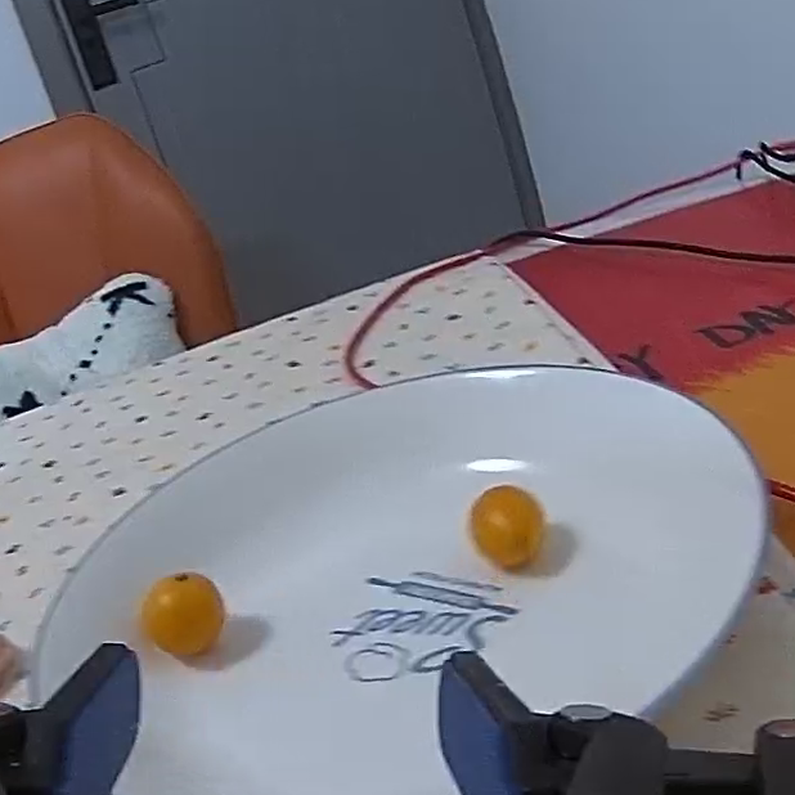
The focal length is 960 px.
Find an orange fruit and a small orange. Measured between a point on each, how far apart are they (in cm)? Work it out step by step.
Orange fruit: at (511, 521), depth ≈ 27.0 cm
Small orange: at (182, 614), depth ≈ 28.5 cm
Offset in the image plane ≈ 10.0 cm
Depth offset = 28.5 - 27.0 = 1.5 cm
Distance = √(offset in the image plane² + depth offset²) = √(10.0² + 1.5²) = 10.1 cm
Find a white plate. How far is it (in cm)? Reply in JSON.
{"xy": [332, 539], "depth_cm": 32.6}
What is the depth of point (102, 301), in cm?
93.2
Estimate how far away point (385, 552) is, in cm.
31.4
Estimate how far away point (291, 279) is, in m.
1.974
